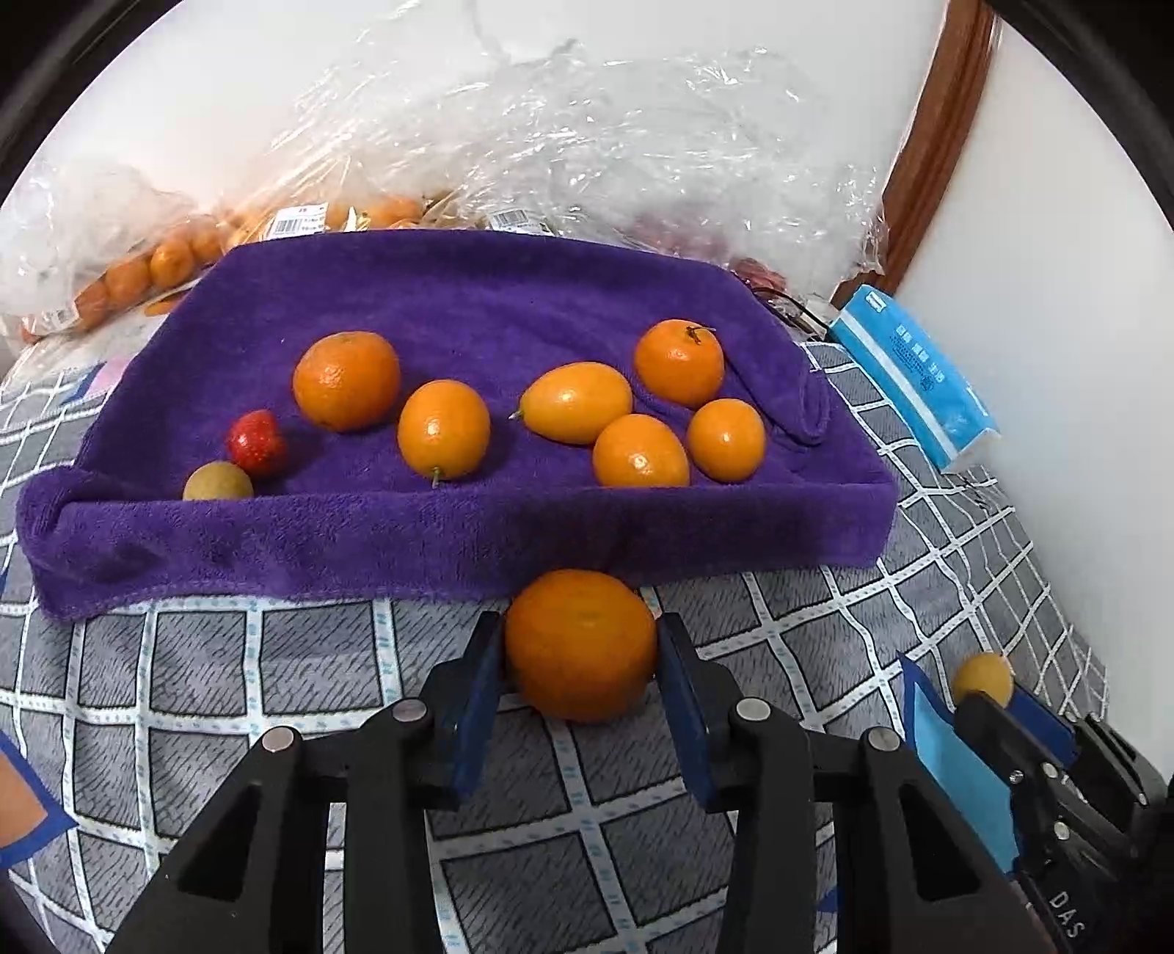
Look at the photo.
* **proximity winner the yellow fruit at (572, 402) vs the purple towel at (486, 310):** yellow fruit
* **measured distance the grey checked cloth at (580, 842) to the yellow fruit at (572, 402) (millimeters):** 139
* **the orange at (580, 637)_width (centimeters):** 3.8
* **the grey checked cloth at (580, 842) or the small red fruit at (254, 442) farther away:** small red fruit
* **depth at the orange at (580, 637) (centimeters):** 10.2
